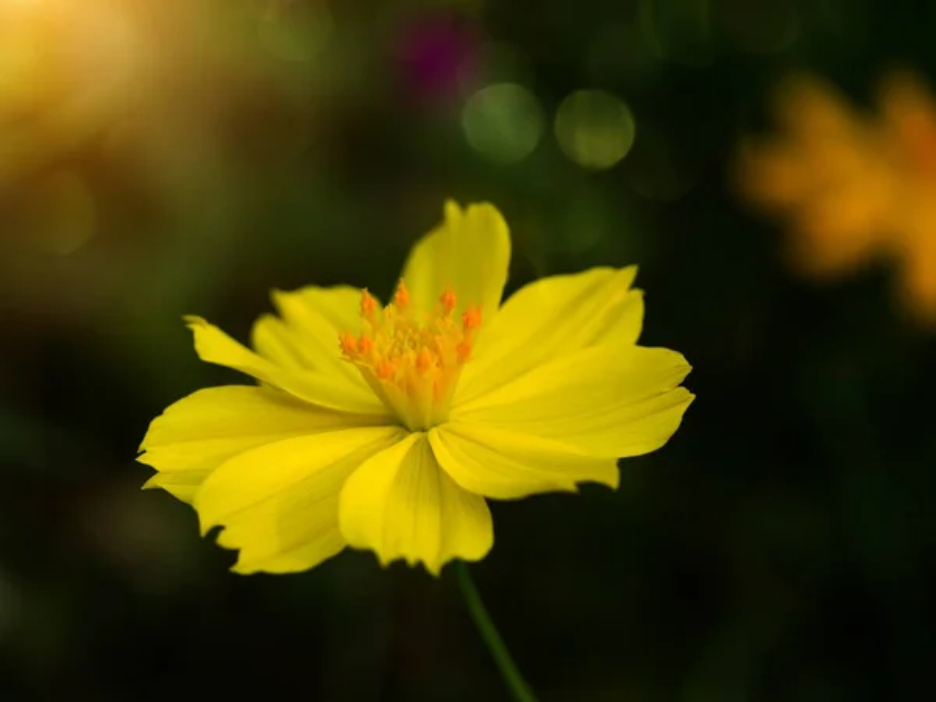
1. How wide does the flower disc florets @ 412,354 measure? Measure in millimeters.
13 millimeters
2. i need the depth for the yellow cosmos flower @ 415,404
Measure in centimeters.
19.9 centimeters
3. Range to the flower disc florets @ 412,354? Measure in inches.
7.9 inches
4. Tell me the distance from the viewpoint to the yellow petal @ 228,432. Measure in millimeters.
191 millimeters
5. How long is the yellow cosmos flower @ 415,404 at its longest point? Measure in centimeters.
5.6 centimeters
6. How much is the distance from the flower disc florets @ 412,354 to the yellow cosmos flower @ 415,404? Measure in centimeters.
0.5 centimeters
